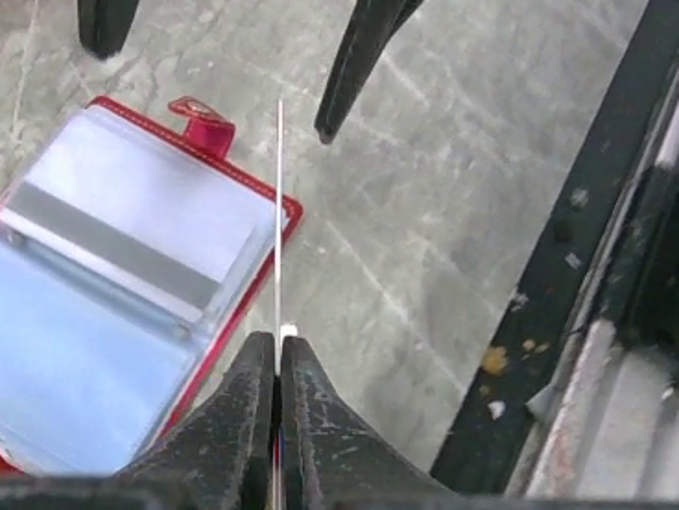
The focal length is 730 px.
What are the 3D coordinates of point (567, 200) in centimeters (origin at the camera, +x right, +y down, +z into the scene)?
(11.4, -2.7, 37.3)

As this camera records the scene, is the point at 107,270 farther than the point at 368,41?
Yes

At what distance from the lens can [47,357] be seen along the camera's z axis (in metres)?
0.241

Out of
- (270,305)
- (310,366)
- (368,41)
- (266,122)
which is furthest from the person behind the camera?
(266,122)

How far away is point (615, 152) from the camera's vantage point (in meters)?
0.397

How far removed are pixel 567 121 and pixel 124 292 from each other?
0.821 ft

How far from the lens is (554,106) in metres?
0.392

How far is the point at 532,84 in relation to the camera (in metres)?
0.396

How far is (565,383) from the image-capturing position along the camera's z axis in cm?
31.1

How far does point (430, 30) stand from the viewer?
0.394 meters

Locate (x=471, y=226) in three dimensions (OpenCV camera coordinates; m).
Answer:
(0.059, -0.013, 0.334)

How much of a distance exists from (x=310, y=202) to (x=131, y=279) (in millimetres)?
90

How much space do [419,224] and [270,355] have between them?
0.205 meters

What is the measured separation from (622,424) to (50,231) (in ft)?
0.793

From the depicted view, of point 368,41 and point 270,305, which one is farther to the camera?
point 270,305

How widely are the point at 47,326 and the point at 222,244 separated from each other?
0.071m

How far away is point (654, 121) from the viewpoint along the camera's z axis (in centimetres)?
41.8

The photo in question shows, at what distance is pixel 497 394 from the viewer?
1.036 feet

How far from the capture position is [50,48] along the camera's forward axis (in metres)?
0.319

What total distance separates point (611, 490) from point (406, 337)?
99 mm

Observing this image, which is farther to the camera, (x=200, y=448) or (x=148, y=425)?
(x=148, y=425)

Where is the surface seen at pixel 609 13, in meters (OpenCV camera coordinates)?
(0.162, -0.145, 0.448)

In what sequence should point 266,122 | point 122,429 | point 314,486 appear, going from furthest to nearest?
point 266,122 → point 122,429 → point 314,486
